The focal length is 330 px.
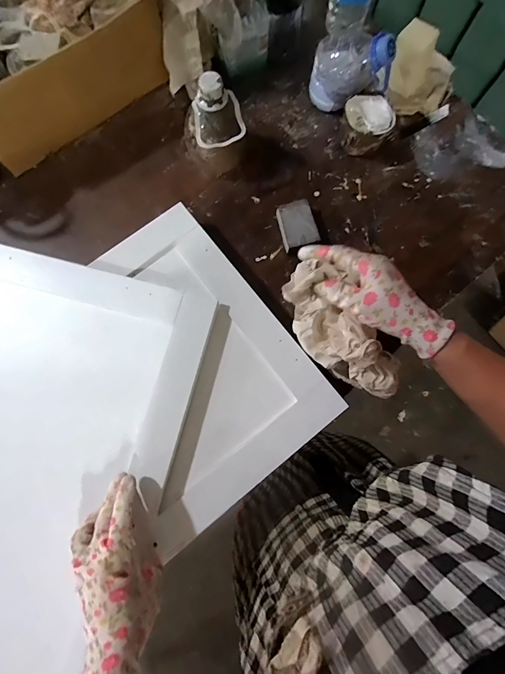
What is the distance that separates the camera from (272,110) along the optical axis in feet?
1.752

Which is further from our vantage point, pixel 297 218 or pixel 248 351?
pixel 297 218

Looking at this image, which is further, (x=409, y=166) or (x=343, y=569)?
(x=409, y=166)

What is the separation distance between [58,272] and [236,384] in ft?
0.872

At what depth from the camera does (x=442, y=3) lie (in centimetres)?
86.2

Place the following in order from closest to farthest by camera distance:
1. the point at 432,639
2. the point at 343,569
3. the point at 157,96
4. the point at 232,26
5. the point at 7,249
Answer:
the point at 432,639
the point at 343,569
the point at 7,249
the point at 232,26
the point at 157,96

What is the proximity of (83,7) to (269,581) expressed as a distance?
0.761m

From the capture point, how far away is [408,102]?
0.528 metres

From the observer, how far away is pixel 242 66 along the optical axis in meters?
0.504

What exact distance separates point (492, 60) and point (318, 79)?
795mm

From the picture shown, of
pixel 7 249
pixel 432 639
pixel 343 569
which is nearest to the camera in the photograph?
pixel 432 639

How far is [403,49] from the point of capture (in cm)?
49.3

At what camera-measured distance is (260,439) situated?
0.408 metres

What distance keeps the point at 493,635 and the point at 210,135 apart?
0.536 meters

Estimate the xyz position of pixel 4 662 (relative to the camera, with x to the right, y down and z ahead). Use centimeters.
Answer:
(-26.7, 35.0, 35.5)

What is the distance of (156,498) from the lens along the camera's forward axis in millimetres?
374

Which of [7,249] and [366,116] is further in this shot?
[366,116]

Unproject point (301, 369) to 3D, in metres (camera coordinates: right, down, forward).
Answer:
(0.061, 0.041, 0.414)

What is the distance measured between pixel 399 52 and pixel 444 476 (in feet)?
1.959

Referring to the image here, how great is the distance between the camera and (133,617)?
0.952 ft

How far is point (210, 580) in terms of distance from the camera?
1100 millimetres

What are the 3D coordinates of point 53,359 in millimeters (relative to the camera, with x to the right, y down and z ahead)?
(-248, 29, 412)

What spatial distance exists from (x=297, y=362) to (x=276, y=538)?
230 millimetres
